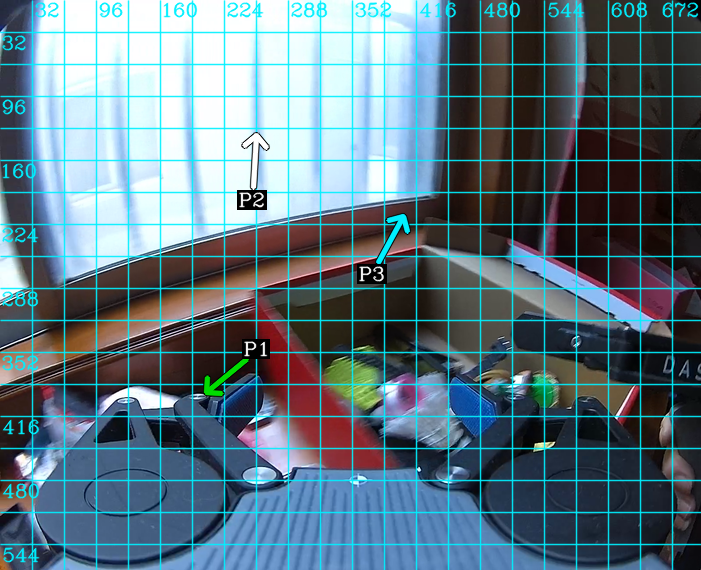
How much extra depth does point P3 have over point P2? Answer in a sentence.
The front-to-back separation from point P2 back to point P3 is 8.1 centimetres.

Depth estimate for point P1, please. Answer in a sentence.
Point P1 appears at a camera distance of 34.8 centimetres.

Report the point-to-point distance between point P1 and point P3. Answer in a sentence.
The actual distance between point P1 and point P3 is close to 43.2 centimetres.

